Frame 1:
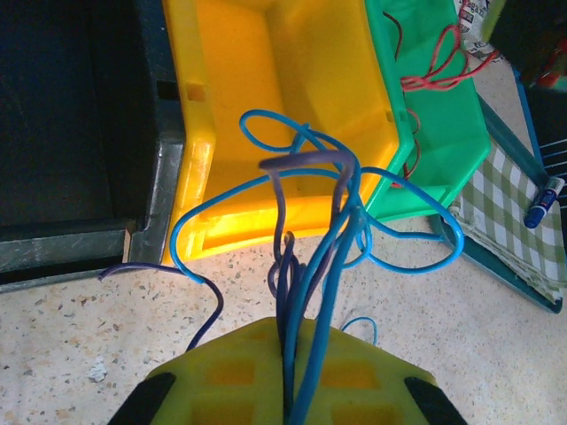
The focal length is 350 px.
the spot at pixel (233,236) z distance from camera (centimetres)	16.6
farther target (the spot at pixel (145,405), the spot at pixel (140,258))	spot at pixel (140,258)
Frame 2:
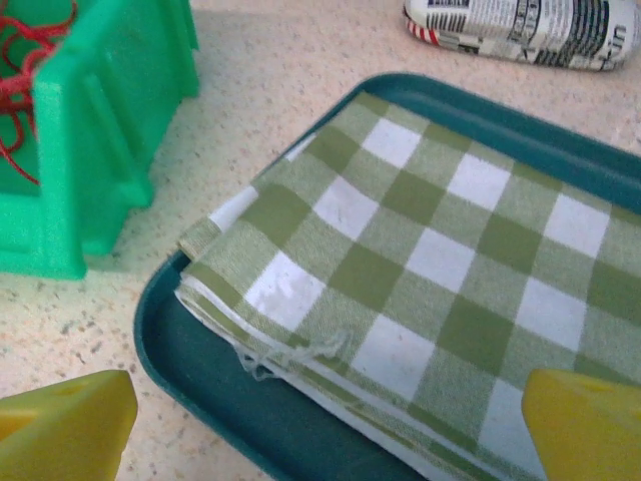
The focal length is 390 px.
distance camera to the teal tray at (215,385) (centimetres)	13.8
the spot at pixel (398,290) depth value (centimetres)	15.9
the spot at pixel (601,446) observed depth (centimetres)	6.9
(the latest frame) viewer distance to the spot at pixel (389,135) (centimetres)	20.4
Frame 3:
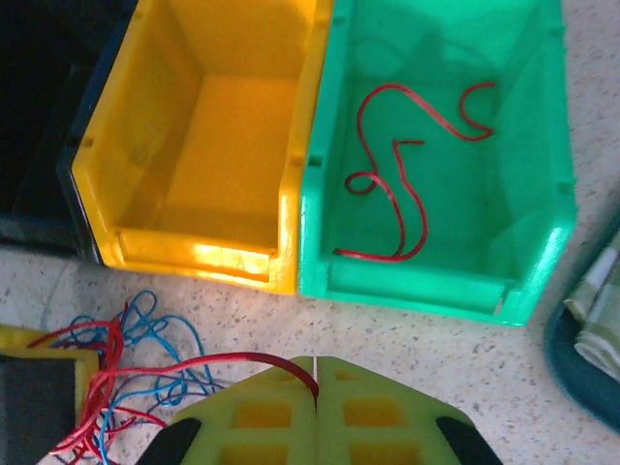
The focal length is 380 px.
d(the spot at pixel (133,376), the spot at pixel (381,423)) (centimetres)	21.3
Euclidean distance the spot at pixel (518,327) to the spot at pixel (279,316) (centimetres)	14.3
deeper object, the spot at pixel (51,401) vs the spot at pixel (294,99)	spot at pixel (294,99)
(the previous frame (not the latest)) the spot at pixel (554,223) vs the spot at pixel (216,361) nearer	spot at pixel (216,361)
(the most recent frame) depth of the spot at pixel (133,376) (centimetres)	23.6
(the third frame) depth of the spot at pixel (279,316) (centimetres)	23.9
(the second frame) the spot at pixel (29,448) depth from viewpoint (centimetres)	6.3
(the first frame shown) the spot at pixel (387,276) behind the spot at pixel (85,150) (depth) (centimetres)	11.8
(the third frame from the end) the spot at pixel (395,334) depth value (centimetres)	27.5
